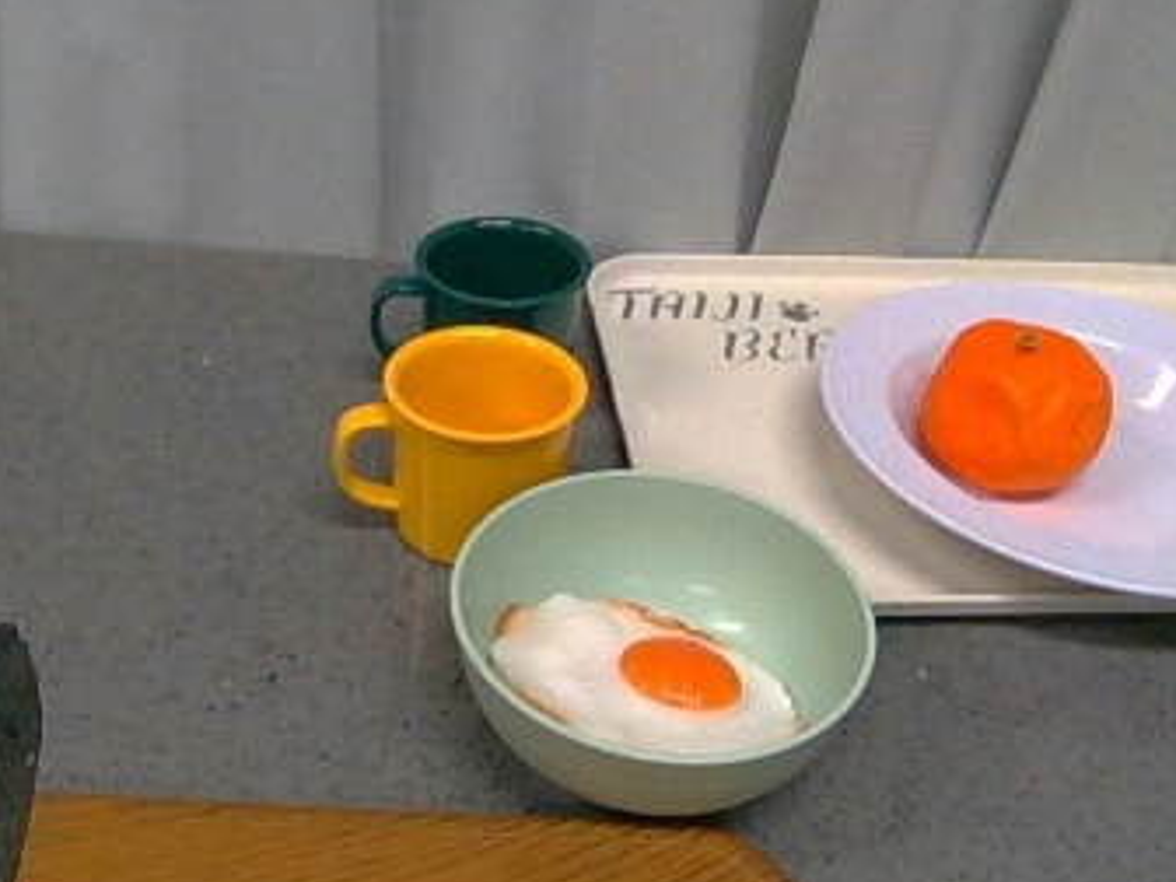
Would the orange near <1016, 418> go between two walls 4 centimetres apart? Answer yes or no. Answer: No.
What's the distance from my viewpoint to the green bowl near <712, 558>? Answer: Around 50.4 centimetres.
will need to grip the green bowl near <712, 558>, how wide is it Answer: Around 13.3 centimetres.
